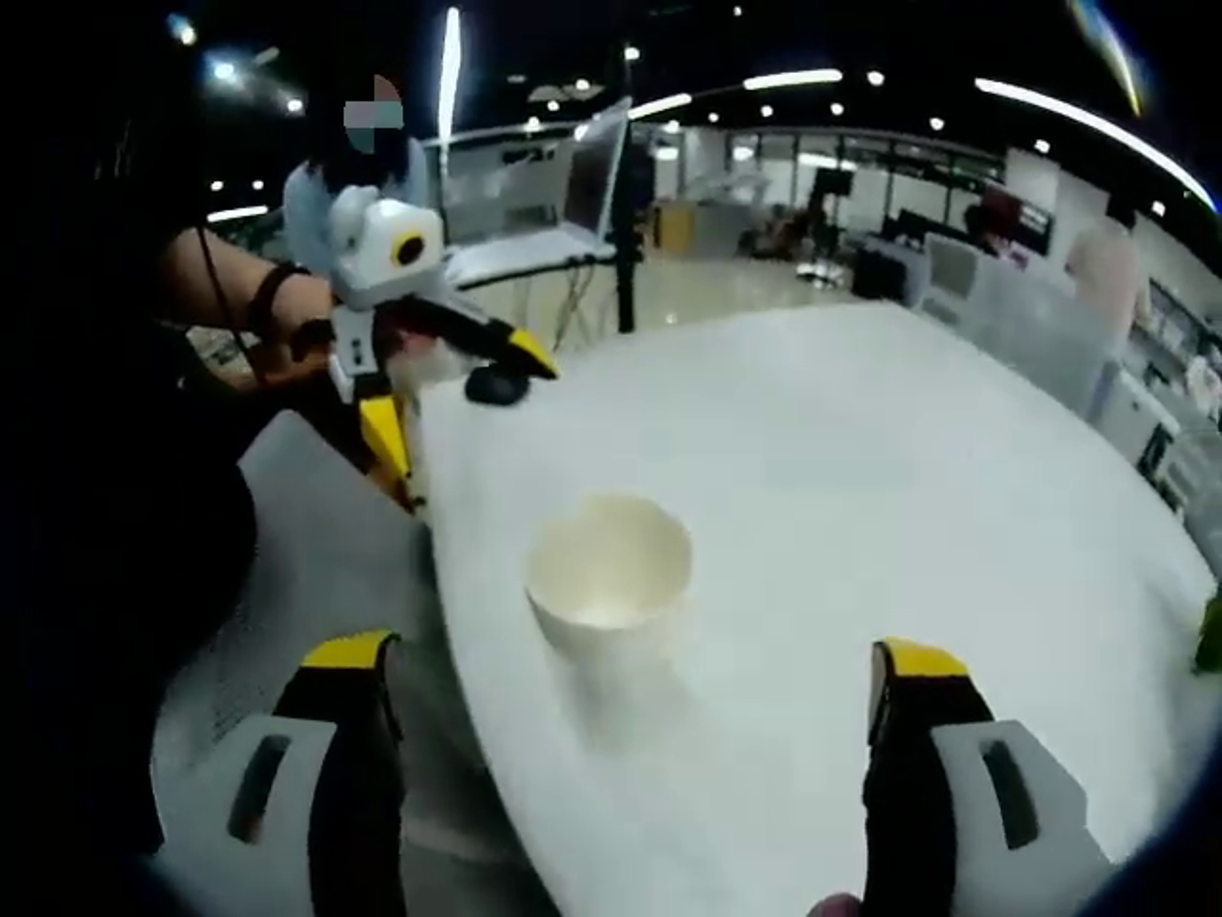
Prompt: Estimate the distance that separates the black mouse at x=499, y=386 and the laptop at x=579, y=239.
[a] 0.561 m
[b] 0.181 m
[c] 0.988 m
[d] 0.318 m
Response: [d] 0.318 m

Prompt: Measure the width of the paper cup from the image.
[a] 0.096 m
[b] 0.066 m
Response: [b] 0.066 m

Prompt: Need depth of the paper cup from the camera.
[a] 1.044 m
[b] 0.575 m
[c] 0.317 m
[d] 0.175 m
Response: [d] 0.175 m

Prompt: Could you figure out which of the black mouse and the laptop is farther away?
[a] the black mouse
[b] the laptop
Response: [b] the laptop

